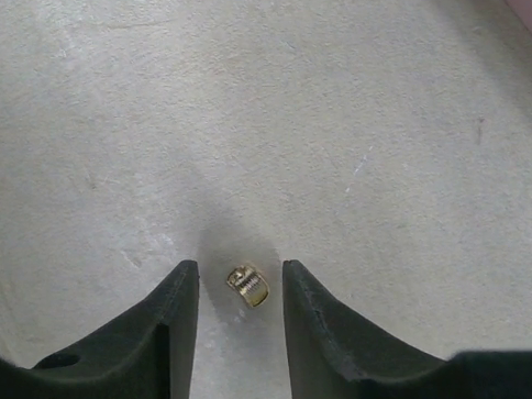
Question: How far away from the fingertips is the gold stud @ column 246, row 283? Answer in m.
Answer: 0.012

